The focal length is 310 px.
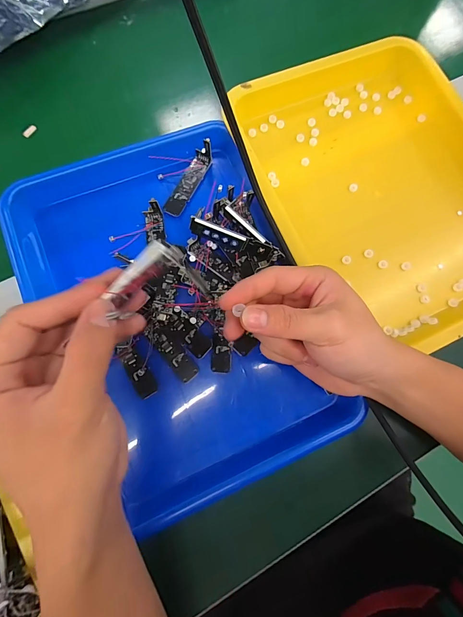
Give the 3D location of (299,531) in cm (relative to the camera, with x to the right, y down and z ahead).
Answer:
(6.4, 20.7, 30.6)

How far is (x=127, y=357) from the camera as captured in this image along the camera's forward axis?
0.972ft

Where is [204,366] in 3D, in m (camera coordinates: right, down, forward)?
(-0.024, 0.053, 0.300)

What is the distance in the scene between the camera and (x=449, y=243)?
327 millimetres

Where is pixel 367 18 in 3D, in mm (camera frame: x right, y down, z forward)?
(274, -587, 584)

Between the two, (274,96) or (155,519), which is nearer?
(155,519)

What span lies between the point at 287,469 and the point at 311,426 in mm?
67

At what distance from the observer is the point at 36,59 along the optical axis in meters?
0.377

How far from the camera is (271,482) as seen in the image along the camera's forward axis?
326 millimetres

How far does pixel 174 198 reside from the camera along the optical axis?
322 millimetres

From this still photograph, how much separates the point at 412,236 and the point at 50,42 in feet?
1.603

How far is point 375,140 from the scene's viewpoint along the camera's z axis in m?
0.346

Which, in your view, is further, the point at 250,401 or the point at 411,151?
the point at 411,151

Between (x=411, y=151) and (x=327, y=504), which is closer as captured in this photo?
(x=327, y=504)

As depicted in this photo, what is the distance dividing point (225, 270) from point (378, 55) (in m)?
0.322

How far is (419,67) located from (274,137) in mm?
191

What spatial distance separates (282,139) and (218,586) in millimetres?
442

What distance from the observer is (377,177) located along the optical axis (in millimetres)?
339

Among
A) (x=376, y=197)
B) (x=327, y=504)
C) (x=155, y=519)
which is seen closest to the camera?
(x=155, y=519)

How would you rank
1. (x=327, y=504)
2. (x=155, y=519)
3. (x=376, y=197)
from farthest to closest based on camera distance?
(x=376, y=197), (x=327, y=504), (x=155, y=519)

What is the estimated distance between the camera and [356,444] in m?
0.309

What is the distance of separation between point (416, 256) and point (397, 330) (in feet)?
0.285

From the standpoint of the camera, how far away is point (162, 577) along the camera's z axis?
0.912ft
